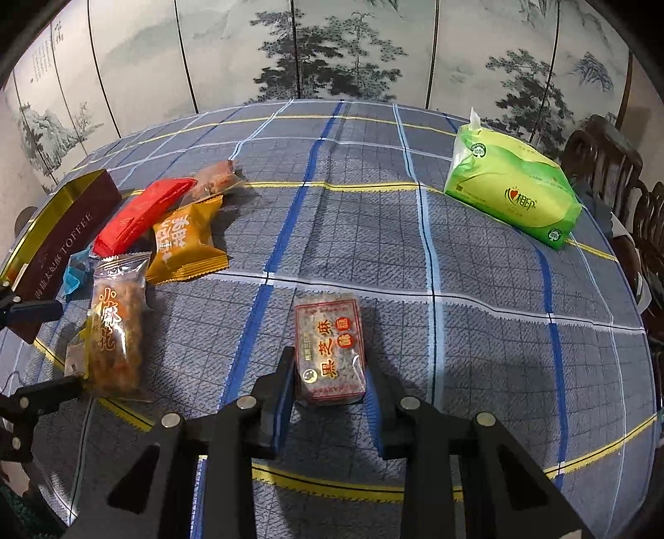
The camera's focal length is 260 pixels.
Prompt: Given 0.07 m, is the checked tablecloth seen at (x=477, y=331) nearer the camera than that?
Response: No

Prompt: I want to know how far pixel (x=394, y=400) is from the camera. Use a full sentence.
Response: The camera's distance to pixel (x=394, y=400) comes out to 0.079 m.

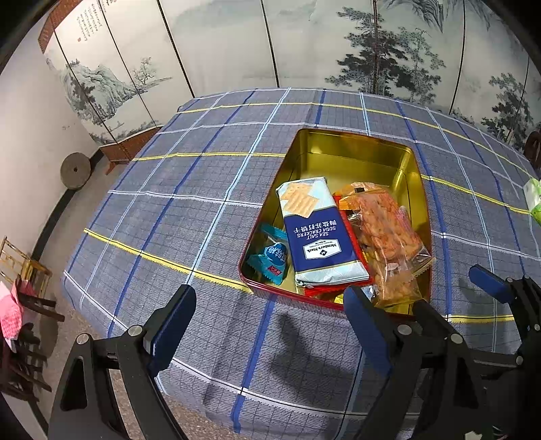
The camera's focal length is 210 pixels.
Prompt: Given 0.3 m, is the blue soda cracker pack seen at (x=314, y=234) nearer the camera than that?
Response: Yes

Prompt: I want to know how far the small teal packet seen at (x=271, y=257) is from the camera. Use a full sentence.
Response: The camera's distance to the small teal packet seen at (x=271, y=257) comes out to 0.202 m.

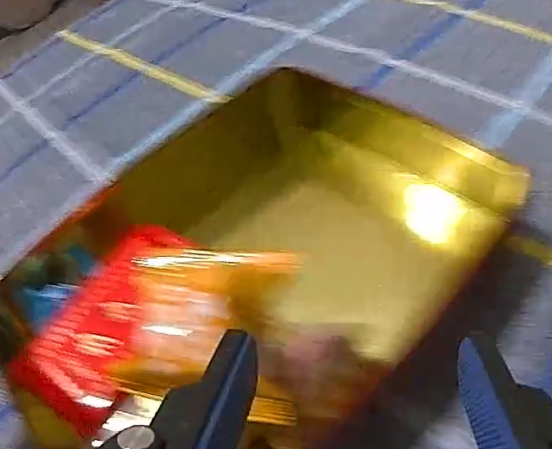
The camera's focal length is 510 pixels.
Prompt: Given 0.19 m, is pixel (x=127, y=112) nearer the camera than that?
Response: No

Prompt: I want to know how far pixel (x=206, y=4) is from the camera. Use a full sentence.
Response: The camera's distance to pixel (x=206, y=4) comes out to 0.522 m.

